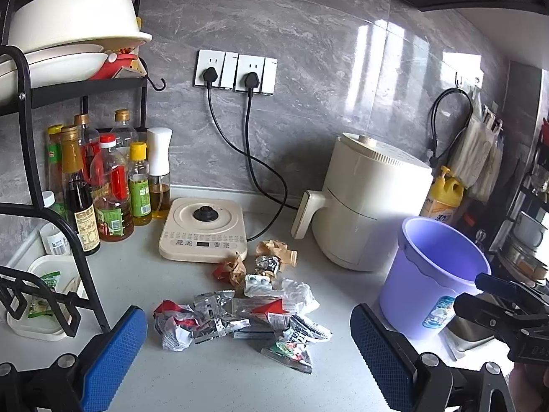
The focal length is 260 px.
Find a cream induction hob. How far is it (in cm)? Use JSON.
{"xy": [203, 231], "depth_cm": 52.1}
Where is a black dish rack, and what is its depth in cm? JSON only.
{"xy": [33, 178], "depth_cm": 17.9}
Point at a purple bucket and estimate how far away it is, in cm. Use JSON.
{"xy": [436, 277], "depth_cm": 28.4}
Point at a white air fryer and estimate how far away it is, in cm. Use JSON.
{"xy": [369, 206], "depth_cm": 43.1}
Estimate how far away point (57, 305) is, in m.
0.23
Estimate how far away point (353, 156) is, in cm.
43.2
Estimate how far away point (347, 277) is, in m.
0.50
